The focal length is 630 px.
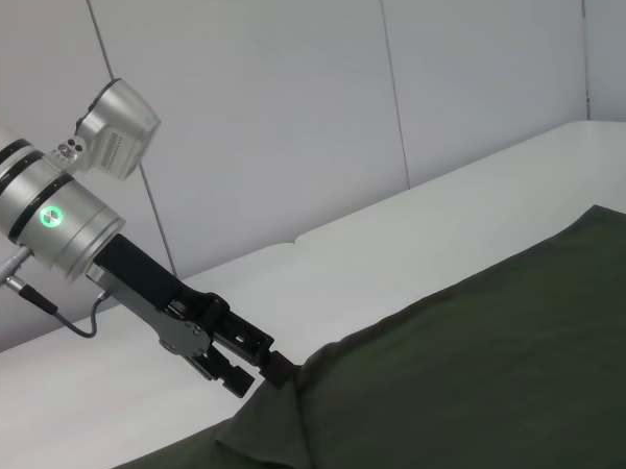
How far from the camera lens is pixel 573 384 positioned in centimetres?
45.1

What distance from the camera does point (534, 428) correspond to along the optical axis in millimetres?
416

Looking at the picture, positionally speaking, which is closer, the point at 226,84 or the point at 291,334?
the point at 291,334

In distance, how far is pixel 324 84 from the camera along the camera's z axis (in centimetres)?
86.4

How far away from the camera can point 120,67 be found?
2.412 feet

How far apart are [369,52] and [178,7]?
0.273m

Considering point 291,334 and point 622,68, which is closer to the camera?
point 291,334

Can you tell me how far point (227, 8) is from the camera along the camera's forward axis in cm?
77.8

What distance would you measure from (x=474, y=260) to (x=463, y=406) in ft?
0.835

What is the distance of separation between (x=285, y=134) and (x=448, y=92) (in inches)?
11.08

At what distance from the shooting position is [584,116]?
111.0 cm

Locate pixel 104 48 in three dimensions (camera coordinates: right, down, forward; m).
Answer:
(-0.235, -0.210, 0.723)

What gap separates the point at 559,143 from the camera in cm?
101.4

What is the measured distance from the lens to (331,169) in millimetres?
901

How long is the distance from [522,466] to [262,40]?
1.980 feet

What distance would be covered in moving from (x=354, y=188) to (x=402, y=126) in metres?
0.118

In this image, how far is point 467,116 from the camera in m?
0.998

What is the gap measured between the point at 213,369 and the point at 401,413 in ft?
0.457

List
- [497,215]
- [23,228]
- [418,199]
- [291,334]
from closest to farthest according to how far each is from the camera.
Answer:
[23,228] → [291,334] → [497,215] → [418,199]

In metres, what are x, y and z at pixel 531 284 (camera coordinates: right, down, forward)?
(0.207, 0.047, 0.599)

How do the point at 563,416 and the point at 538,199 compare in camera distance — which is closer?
the point at 563,416

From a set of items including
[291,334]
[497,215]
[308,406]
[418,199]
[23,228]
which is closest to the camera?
[23,228]

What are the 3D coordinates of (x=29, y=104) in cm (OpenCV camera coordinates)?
(-30.9, -14.2, 70.0)
